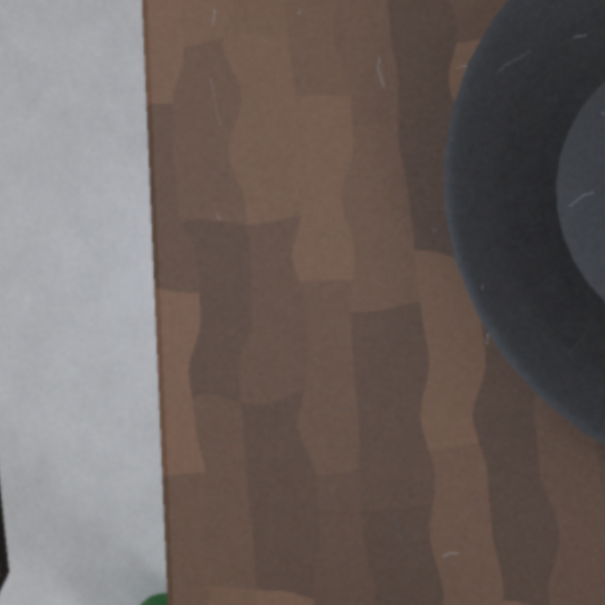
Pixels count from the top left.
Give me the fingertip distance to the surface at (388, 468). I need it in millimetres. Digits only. 111
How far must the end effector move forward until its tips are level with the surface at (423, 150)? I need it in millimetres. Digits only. 125
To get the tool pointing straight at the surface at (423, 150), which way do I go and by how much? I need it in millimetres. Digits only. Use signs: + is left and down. (-40, -32)
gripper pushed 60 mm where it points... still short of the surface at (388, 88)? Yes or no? yes
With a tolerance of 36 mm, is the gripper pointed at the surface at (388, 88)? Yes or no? no
